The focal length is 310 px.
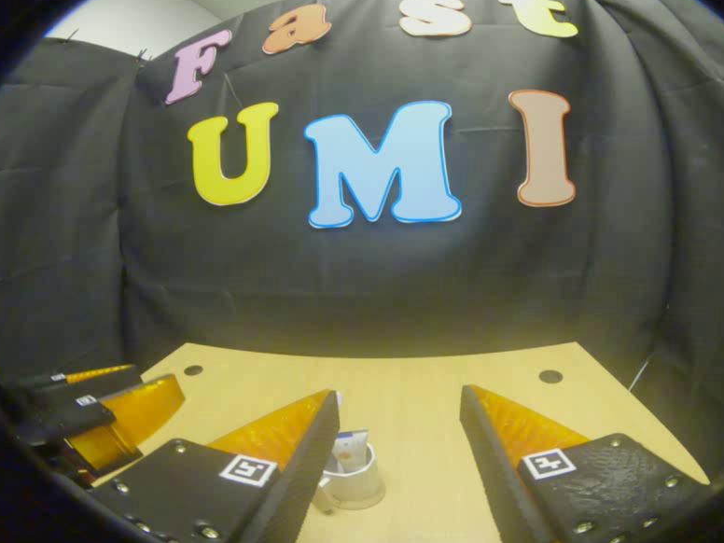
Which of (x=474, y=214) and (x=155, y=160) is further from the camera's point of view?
(x=155, y=160)

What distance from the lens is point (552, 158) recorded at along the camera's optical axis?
49.4cm

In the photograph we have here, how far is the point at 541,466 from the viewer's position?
0.195 feet

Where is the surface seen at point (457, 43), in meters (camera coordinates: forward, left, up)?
(0.509, -0.216, 0.643)

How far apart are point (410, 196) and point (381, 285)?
23.6 cm

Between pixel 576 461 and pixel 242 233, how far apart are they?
2.653 feet

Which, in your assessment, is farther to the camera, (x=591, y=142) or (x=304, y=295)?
(x=304, y=295)

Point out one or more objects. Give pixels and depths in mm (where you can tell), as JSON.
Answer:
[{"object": "toothpaste tube", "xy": [353, 449]}, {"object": "wooden desktop", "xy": [412, 441], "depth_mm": 412}]

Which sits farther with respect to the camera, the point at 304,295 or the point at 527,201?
the point at 304,295

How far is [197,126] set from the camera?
2.314 ft

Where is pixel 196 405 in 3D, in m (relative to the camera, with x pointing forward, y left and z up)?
(0.506, 0.358, -0.318)

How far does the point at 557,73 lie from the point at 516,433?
31.78 inches

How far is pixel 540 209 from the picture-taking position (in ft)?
1.741

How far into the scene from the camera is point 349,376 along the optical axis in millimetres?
629

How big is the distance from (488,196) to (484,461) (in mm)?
580

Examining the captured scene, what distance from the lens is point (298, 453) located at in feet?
0.289

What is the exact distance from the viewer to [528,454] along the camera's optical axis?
7.3 centimetres

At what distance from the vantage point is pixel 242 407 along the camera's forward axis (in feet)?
1.701
